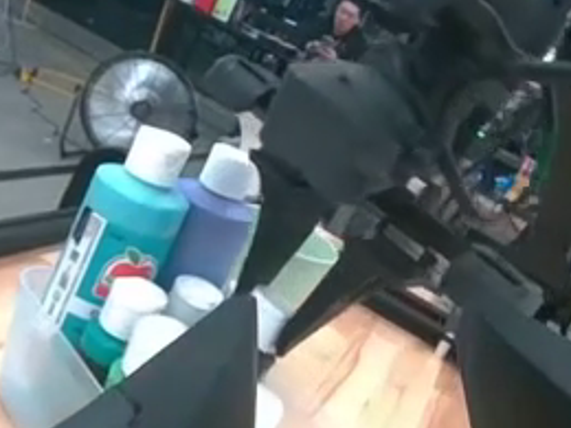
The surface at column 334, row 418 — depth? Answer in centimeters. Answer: 52.5 centimeters
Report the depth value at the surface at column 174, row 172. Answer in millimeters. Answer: 355 millimeters
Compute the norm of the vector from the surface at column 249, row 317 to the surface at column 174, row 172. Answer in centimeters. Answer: 26.5 centimeters
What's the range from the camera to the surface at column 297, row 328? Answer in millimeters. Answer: 340 millimeters
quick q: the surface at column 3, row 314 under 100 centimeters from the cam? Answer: yes
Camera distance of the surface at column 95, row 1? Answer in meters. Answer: 4.954 meters
